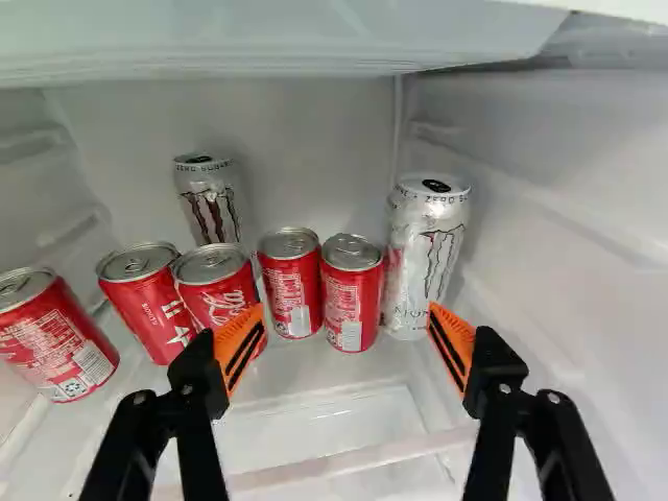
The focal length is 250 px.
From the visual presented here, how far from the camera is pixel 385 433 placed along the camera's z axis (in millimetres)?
358

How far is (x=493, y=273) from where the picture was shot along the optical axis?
20.1 cm

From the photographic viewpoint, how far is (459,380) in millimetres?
133

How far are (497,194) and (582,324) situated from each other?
0.100m

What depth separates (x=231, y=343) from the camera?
5.40 inches

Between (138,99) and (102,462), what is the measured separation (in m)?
0.323

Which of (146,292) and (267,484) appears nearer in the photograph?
(267,484)

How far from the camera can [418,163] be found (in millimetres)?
294

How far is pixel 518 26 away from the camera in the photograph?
67 mm

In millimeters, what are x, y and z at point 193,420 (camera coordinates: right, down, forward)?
(-60, 64, 98)

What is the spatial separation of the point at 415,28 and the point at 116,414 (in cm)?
17.4

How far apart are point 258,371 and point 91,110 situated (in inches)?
14.89

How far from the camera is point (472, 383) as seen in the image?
12.0 centimetres

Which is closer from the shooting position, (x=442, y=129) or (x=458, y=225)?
(x=458, y=225)

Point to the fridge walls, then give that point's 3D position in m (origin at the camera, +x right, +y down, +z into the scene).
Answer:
[585,209], at (0.127, -0.027, 0.130)

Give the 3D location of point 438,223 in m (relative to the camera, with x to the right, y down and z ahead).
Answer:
(0.069, -0.027, 0.182)

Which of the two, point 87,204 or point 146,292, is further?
point 87,204

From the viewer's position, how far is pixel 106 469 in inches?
3.18
